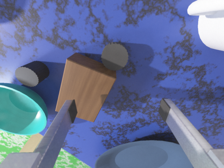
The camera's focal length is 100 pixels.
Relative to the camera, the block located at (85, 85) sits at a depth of thirteen centimetres.
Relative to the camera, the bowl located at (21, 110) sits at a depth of nineteen centimetres.
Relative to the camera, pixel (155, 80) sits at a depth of sixteen centimetres.
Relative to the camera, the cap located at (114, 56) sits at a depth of thirteen centimetres.
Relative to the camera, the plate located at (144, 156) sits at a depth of twenty-seven centimetres.
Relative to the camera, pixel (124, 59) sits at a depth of thirteen centimetres.
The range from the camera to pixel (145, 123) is twenty-one centimetres.
